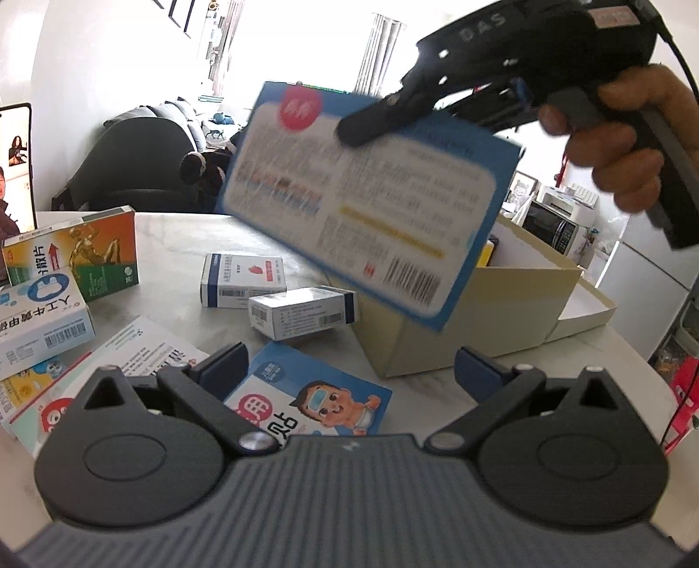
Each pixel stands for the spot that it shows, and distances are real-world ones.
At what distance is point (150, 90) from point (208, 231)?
1826mm

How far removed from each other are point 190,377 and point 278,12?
16.265 ft

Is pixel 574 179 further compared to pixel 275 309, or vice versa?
pixel 574 179

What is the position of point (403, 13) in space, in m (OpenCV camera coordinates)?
(0.642, -3.166, 3.061)

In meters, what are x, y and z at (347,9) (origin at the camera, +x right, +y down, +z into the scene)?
(-0.057, -3.745, 3.578)

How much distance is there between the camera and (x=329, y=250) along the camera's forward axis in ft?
0.60

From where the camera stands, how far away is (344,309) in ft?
0.94

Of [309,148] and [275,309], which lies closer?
[309,148]

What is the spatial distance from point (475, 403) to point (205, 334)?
0.25 meters

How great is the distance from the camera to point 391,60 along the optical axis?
411.3cm

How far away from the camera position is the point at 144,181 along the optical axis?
92.8 centimetres

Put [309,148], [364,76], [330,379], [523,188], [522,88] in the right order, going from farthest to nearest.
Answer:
1. [364,76]
2. [523,188]
3. [330,379]
4. [309,148]
5. [522,88]

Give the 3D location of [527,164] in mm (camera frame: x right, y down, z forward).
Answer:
(1563, -944, 2488)

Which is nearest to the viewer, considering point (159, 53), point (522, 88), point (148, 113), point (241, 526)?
point (241, 526)

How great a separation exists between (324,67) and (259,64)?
92.6 centimetres

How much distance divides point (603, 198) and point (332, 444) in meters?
2.59

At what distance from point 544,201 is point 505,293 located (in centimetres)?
223.8

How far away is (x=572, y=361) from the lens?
0.35 m

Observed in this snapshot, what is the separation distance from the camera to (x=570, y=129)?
5.06 inches

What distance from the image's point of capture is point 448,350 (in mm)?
283

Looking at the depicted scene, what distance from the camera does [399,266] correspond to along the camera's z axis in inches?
6.56

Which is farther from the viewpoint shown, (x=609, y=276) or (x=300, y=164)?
(x=609, y=276)

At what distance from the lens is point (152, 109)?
4.532 feet
